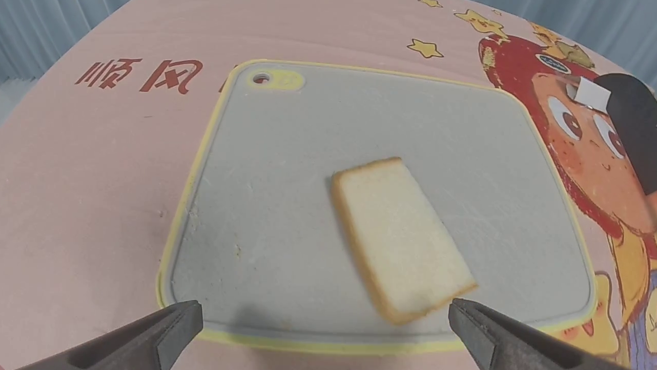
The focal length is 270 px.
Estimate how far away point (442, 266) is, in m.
0.114
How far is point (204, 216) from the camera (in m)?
0.136
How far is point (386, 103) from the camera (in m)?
0.192
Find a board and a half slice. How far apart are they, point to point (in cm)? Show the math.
Board: at (276, 212), depth ≈ 13.9 cm
Half slice: at (401, 238), depth ≈ 12.1 cm
Gap across the image ≈ 6.1 cm
Depth gap = 13.9 − 12.1 = 1.8 cm
Total distance = √(gap across the image² + depth gap²) = √(6.1² + 1.8²) = 6.4 cm
